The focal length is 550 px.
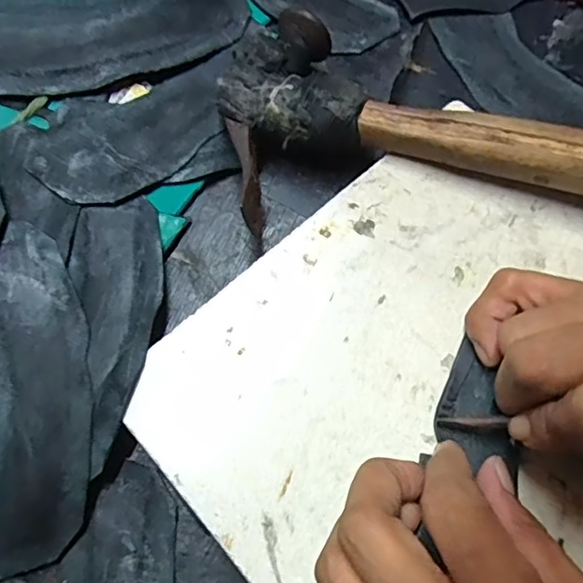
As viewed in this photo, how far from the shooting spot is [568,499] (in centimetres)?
21.5

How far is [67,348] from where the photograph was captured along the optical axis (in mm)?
231

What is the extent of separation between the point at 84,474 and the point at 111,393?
3.4 cm

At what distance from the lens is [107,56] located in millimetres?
279

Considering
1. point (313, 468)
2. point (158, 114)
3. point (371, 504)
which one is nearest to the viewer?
point (371, 504)

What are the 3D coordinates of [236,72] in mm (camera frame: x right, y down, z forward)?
(-27, -105, 262)

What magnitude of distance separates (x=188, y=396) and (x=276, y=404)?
0.120ft

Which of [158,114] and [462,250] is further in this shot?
[158,114]

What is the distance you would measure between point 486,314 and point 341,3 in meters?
0.209

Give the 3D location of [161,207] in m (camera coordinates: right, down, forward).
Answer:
(-0.065, -0.042, 0.270)

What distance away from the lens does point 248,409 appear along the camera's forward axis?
224mm

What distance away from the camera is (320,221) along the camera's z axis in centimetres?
25.3

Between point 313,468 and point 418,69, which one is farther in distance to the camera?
point 418,69

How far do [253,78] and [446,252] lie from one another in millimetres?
122

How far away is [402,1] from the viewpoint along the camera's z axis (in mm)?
321

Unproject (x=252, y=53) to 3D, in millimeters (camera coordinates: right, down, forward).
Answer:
(-19, -115, 265)

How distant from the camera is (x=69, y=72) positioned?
276mm

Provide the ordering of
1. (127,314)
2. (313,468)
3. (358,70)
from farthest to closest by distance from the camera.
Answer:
(358,70) > (127,314) > (313,468)

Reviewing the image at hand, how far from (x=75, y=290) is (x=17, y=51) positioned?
133 millimetres

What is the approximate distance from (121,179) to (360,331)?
0.449 feet

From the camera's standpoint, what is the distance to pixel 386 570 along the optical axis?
0.163 meters

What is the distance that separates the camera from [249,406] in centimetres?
22.5

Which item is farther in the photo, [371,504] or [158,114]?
[158,114]
